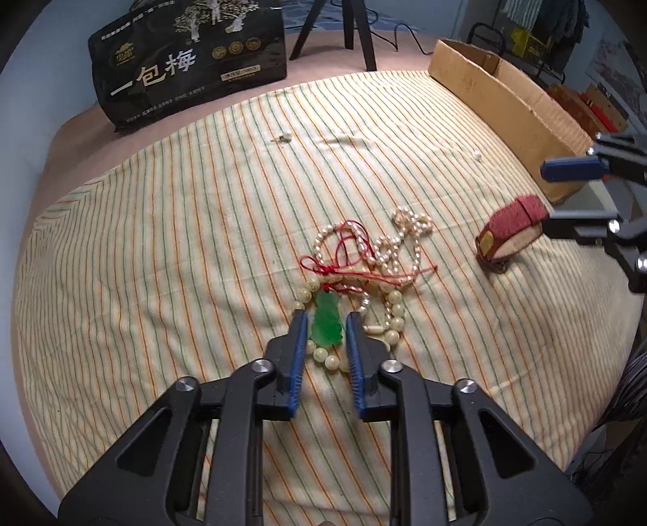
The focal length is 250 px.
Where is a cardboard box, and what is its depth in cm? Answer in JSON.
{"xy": [479, 84], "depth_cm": 19.2}
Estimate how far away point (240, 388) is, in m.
0.06
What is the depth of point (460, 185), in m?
0.17
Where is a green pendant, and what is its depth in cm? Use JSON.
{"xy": [326, 324], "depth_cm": 12.8}
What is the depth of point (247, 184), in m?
0.17
